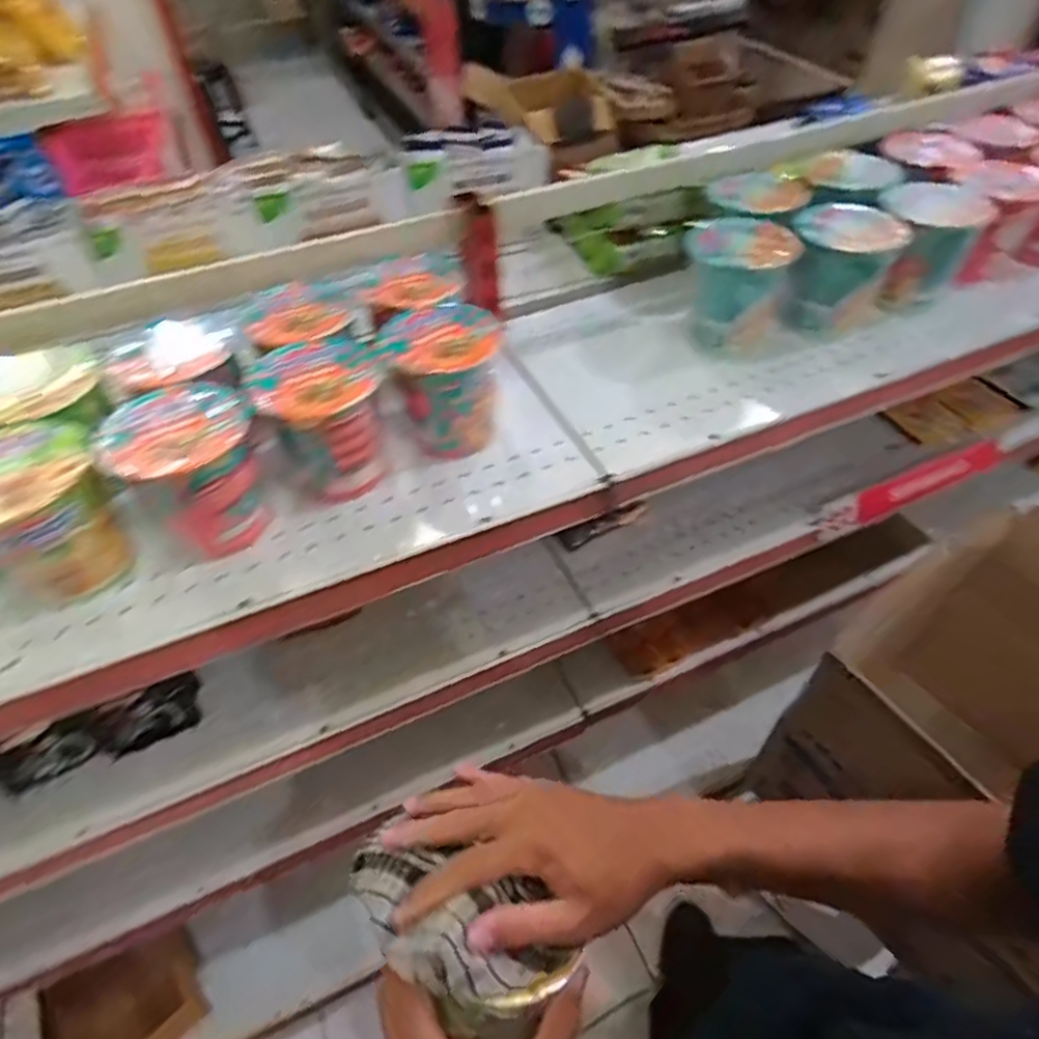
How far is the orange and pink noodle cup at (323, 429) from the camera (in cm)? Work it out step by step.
Edge pixels: (327, 339), (327, 502)
Physical span ≈ 14.3 cm
Apparent span = 502 - 339 = 163 px
Focal length ≈ 650 px
Distance from the camera = focal length × physical span / apparent span = 650 × 14.3 / 163 = 57.0 cm
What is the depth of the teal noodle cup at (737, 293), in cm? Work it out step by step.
Edge pixels: (742, 217), (742, 351)
Physical span ≈ 14.1 cm
Apparent span = 351 - 217 = 134 px
Distance from the camera = focal length × physical span / apparent span = 650 × 14.1 / 134 = 68.4 cm
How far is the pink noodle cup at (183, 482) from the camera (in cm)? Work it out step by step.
Edge pixels: (97, 465), (260, 465)
Physical span ≈ 13.6 cm
Apparent span = 260 - 97 = 163 px
Distance from the camera = focal length × physical span / apparent span = 650 × 13.6 / 163 = 54.2 cm
